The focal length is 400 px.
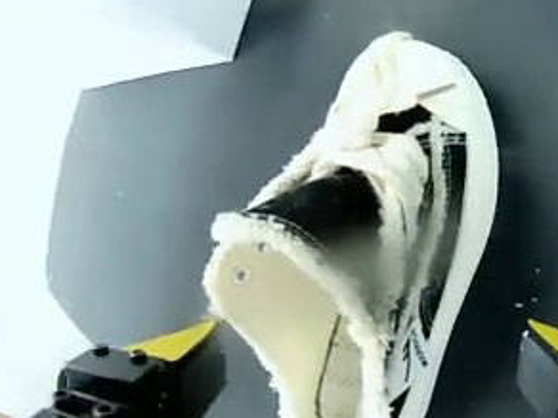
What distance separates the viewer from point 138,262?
41.9cm

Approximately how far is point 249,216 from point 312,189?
0.031m

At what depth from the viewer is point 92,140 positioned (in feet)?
1.793

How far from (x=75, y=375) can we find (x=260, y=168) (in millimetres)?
254

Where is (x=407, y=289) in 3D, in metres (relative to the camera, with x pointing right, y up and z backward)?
(0.053, -0.034, -0.159)

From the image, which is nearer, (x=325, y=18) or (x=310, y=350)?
(x=310, y=350)

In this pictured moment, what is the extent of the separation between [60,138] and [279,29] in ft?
3.732

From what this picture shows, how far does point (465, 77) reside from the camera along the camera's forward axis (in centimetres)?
18.5

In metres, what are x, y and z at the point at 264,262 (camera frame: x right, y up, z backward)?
(-0.008, -0.027, -0.202)

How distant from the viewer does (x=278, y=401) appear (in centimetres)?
28.2

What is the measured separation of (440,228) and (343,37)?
186 mm

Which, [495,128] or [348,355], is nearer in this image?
[495,128]

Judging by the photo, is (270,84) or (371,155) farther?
(270,84)

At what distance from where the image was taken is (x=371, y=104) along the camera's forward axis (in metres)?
0.174

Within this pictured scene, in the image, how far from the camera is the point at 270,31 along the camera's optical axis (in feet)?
1.120

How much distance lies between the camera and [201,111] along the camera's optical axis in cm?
38.2

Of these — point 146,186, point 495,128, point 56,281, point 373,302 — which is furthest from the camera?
point 56,281

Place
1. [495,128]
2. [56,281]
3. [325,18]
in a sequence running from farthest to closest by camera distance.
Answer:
[56,281] → [325,18] → [495,128]

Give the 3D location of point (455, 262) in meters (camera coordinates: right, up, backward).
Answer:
(0.087, -0.028, -0.185)

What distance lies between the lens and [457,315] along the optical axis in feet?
0.686

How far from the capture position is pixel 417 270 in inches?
6.52

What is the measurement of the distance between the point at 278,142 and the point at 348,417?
0.206m

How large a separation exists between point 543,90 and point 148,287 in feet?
1.283
